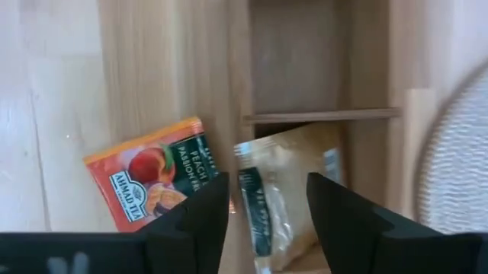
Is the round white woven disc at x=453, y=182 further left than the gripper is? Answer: no
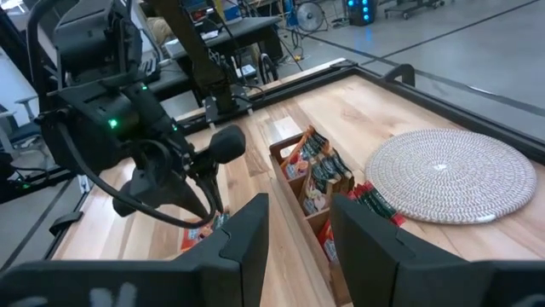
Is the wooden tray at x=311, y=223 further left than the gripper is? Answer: no
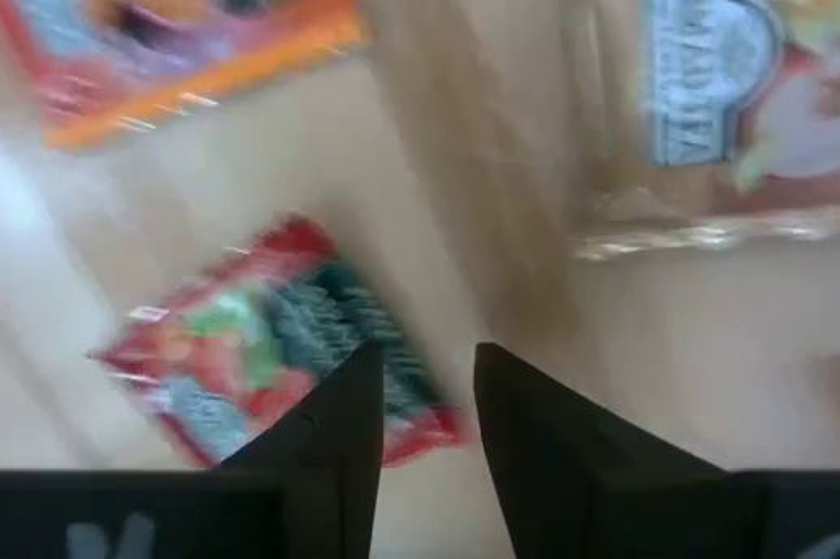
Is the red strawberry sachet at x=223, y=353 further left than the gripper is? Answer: yes
